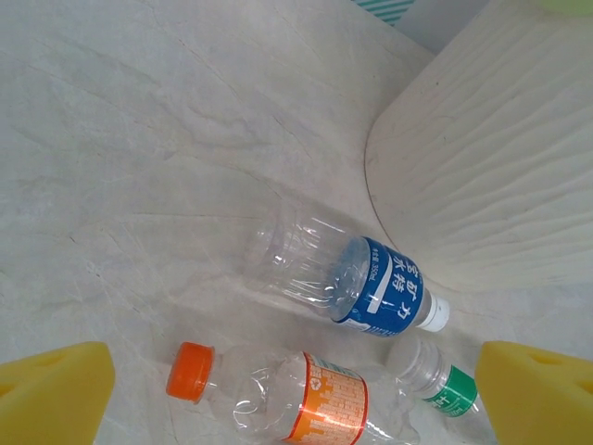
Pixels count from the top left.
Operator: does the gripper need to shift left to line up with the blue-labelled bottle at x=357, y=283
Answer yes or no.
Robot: No.
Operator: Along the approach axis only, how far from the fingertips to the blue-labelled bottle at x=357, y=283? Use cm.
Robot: That'd be 13 cm.
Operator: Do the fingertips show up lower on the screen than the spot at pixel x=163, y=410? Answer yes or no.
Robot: No.
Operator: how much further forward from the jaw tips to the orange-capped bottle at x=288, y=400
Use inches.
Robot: Looks like 3 in.
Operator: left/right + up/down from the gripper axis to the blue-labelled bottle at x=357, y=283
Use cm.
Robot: Go 4 cm to the right and 7 cm down.
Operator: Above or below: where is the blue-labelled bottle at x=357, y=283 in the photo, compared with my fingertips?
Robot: In the photo, the blue-labelled bottle at x=357, y=283 is above the fingertips.
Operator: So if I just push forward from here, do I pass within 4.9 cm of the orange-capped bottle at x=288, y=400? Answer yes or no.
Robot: No.
